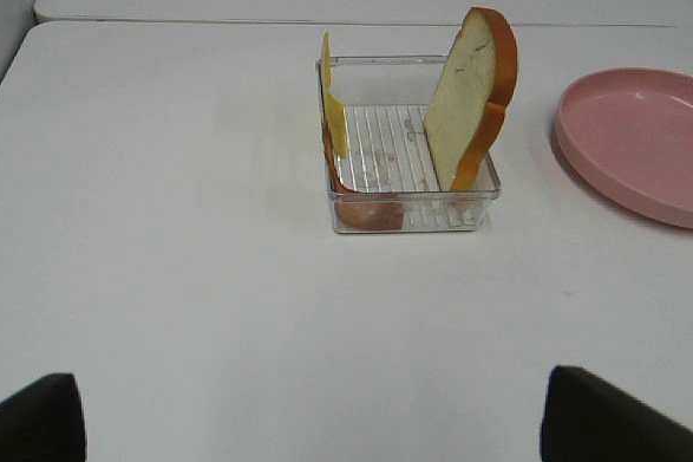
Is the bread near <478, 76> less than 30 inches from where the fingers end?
yes
